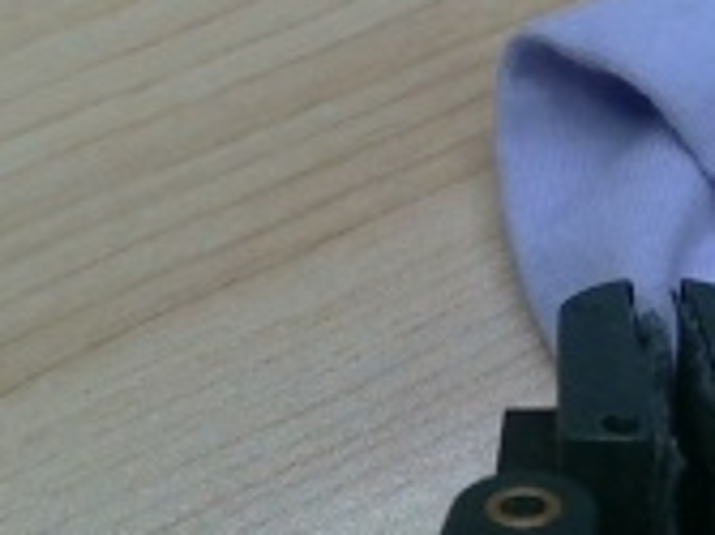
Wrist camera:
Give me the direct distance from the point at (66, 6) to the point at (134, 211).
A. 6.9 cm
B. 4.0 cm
B
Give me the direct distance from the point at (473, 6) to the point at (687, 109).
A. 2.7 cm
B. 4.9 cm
B
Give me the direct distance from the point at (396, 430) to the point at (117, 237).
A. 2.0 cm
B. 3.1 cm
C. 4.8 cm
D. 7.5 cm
C
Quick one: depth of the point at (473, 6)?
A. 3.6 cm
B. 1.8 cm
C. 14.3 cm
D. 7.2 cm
C
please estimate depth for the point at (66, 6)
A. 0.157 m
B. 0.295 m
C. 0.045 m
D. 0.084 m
A
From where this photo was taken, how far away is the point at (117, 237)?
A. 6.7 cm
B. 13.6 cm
B
